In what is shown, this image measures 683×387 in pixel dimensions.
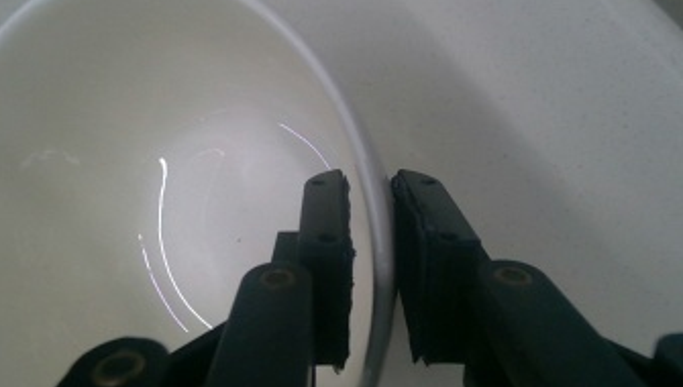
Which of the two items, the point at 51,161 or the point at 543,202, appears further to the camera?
the point at 51,161

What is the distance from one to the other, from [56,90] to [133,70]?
26 millimetres

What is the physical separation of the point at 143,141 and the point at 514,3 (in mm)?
134

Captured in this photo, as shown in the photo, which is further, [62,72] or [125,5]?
[62,72]

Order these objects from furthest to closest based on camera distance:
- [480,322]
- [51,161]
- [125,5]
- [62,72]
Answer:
[51,161], [62,72], [125,5], [480,322]

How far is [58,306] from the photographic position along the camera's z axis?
162 mm

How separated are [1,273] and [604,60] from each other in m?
0.20

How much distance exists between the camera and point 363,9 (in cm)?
14.1

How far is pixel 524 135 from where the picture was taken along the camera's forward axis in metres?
0.13

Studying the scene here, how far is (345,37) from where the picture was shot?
0.14 m

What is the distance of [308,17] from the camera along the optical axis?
147mm

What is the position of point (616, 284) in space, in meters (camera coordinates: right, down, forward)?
(0.075, 0.025, 0.123)

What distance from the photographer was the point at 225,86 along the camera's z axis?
14.1cm

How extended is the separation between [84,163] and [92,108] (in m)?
0.02

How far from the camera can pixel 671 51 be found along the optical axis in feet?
0.38

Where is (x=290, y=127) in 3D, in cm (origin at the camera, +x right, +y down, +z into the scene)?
(-1.7, -2.2, 14.5)

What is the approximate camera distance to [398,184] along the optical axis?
9.8 centimetres

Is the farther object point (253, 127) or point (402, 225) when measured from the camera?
point (253, 127)

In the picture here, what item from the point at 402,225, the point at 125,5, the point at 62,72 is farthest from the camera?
the point at 62,72

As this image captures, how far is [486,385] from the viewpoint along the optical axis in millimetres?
63

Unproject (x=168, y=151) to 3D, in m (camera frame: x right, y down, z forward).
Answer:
(-0.065, -0.016, 0.164)

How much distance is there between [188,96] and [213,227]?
0.05 meters

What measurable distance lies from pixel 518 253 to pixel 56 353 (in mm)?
161
